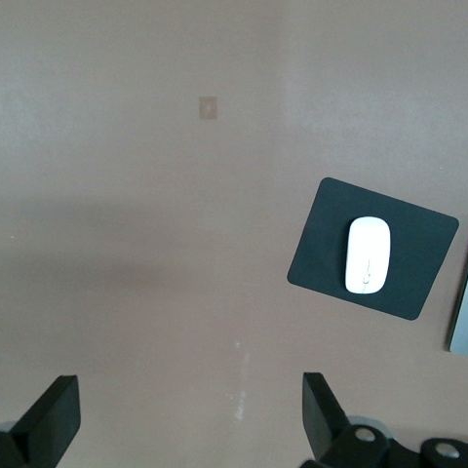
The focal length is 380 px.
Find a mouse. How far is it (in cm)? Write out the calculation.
Pixel: (368, 253)
Opposite edges: (364, 293), (372, 216)
Size in pixels = √((372 − 364)² + (293 − 216)²) = 77 px
Real size ≈ 11.0 cm
Depth = focal length × real size ÷ size in pixels = 380 × 11.0 ÷ 77 = 54.3 cm
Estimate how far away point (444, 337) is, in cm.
56.3
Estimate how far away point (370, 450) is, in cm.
9.7
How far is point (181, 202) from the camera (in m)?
0.542
